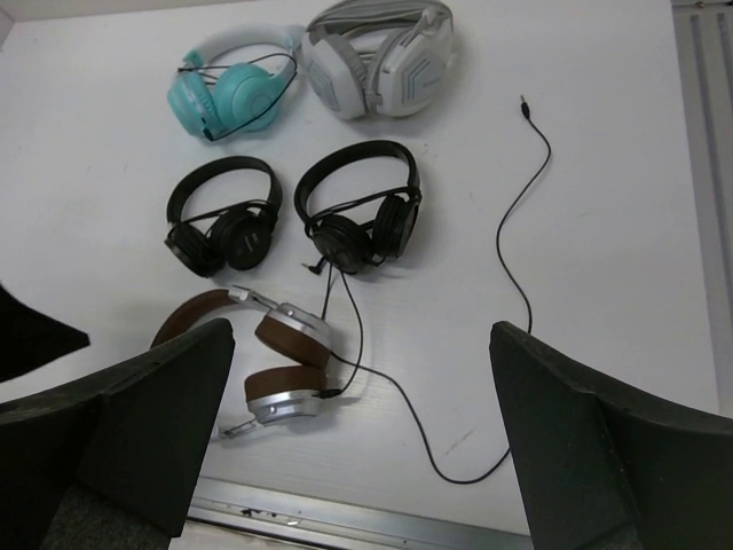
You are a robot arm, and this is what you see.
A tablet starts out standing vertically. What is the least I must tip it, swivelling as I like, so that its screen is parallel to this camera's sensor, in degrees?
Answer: Roughly 66 degrees
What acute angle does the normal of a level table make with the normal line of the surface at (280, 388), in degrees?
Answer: Roughly 3 degrees
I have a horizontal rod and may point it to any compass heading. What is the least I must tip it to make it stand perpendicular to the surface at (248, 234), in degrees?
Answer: Roughly 16 degrees
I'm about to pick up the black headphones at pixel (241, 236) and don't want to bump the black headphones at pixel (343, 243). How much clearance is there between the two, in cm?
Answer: Roughly 2.0 cm
